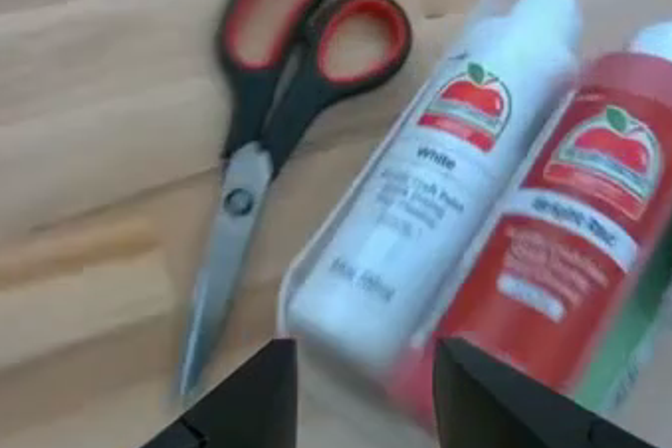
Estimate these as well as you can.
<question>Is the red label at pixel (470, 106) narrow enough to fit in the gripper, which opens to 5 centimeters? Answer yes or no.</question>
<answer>Yes</answer>
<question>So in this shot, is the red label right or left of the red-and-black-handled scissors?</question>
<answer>Right</answer>
